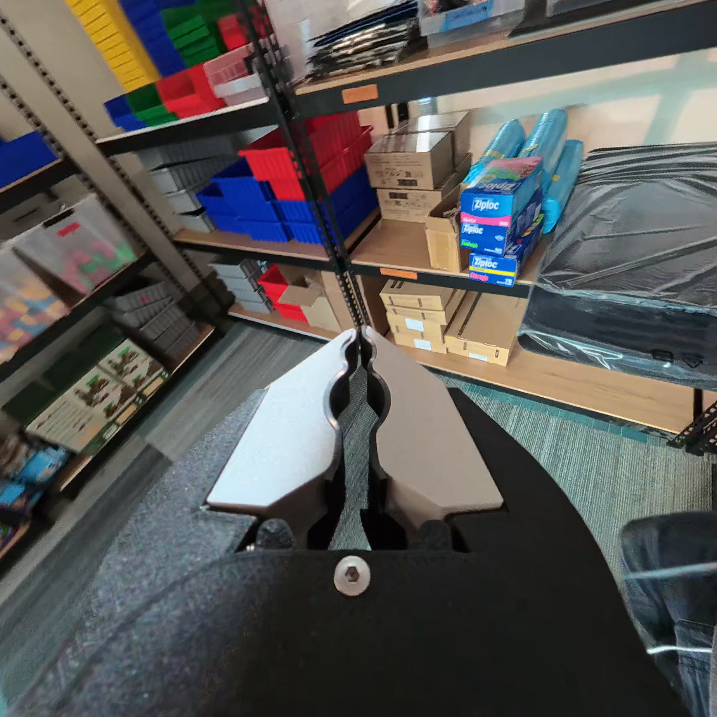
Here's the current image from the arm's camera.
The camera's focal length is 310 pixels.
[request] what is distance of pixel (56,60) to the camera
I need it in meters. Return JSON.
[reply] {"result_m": 1.60}
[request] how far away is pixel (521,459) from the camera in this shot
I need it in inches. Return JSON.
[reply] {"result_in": 3}
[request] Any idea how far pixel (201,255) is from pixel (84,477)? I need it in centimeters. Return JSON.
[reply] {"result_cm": 140}
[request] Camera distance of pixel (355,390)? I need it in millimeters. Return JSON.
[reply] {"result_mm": 1591}
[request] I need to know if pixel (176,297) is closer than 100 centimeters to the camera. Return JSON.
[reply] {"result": false}
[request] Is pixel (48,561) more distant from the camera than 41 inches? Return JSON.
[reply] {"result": true}
